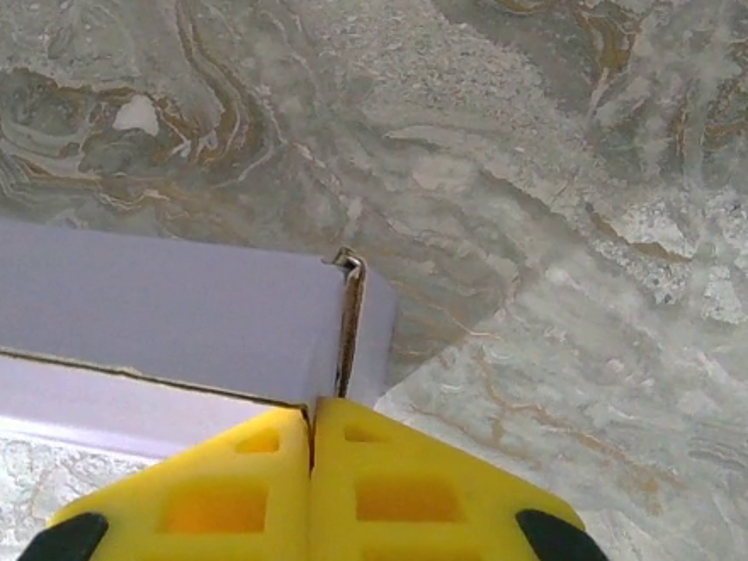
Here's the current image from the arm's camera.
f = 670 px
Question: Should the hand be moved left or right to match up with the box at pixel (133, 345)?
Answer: With the gripper as reference, the box sits to the left.

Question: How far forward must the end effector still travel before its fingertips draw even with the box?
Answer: To be level with the box, the gripper must still advance 1.4 cm.

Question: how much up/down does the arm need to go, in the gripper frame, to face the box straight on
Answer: Measured in the wrist cam image, the box's vertical distance from the end effector's aim line is 0.6 cm up.

